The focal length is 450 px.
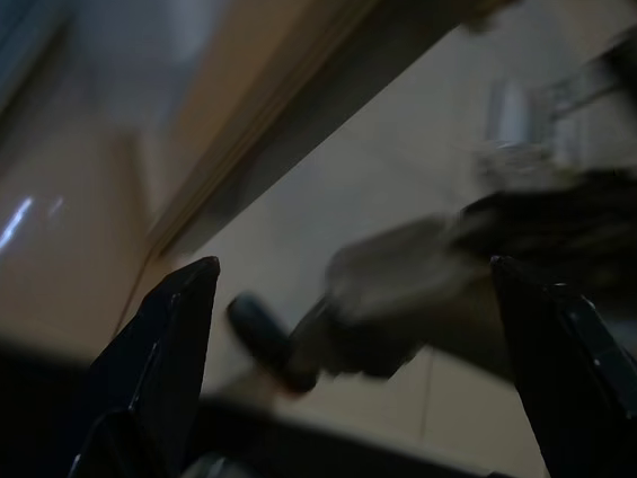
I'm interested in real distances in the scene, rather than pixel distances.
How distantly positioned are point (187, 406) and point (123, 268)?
2.134 feet

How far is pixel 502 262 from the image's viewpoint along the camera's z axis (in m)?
0.104

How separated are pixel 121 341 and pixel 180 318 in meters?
0.011

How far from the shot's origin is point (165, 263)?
0.708 metres

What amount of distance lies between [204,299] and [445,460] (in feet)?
2.927

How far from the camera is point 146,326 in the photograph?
7.7 cm

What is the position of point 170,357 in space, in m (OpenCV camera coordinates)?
(-0.025, 0.020, 0.077)

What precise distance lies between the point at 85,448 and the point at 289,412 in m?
0.736

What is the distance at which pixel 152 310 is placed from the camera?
0.264 ft

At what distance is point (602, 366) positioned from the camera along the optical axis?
0.226ft

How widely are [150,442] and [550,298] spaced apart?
0.072 metres

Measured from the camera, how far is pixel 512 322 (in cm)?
9.7

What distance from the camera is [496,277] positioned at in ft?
0.344

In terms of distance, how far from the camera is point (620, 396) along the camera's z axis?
6.5 cm

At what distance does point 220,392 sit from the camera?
27.45 inches

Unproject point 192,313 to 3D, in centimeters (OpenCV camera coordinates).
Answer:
(-2.5, 1.5, 8.9)

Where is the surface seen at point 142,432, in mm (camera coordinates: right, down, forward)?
(-26, 29, 67)

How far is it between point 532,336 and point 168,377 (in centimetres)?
6.8
